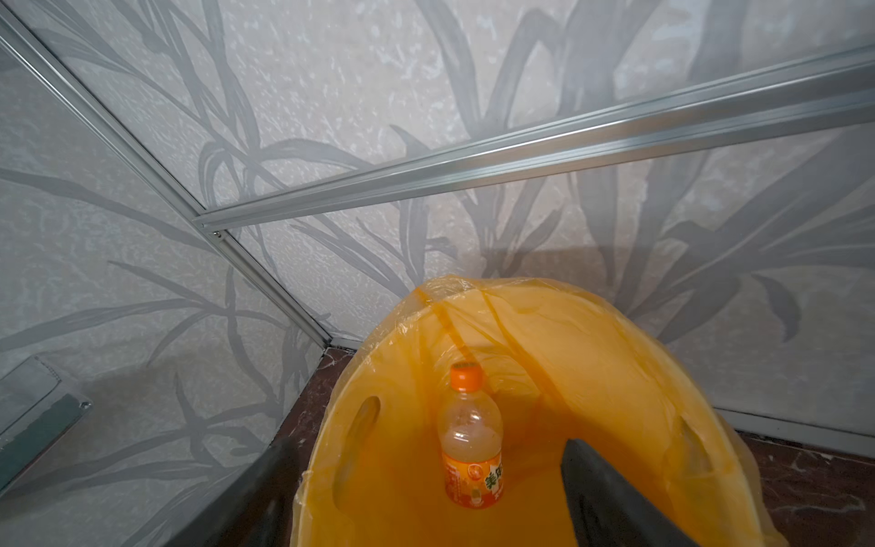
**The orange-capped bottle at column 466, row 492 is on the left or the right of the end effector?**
Right

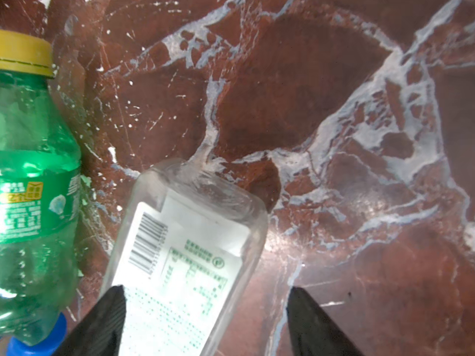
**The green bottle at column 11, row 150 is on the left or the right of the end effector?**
Left

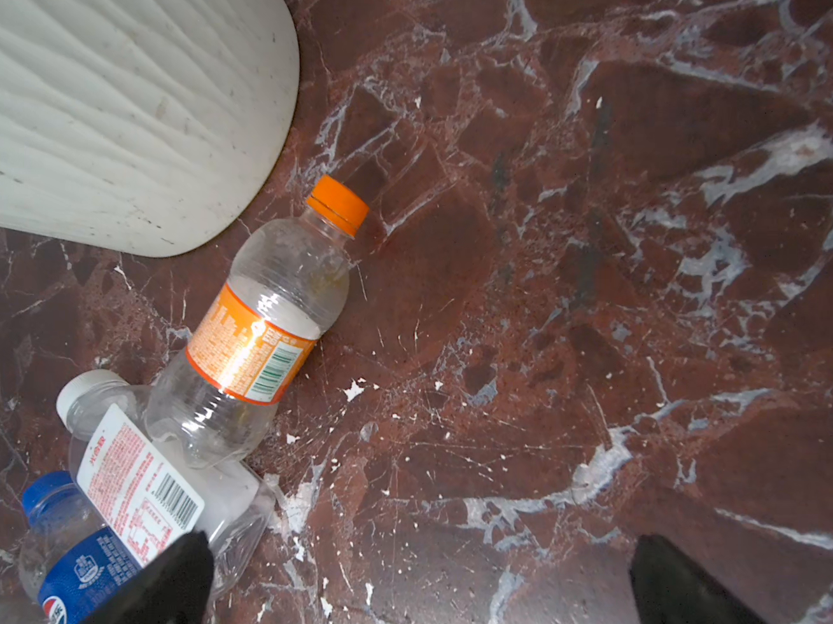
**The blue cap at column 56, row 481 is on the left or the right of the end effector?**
Left

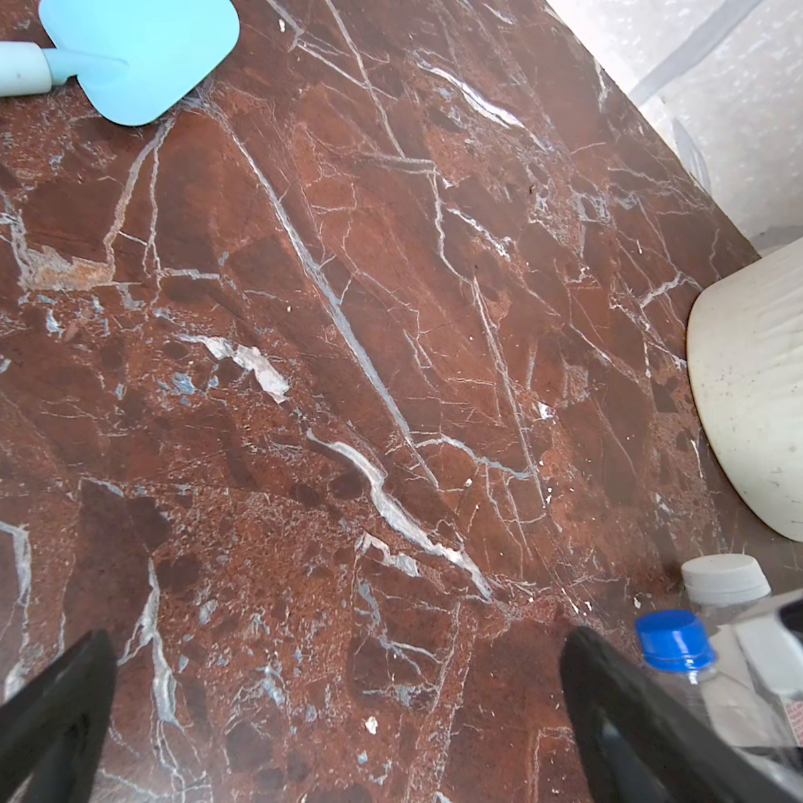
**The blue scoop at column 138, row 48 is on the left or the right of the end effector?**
Left

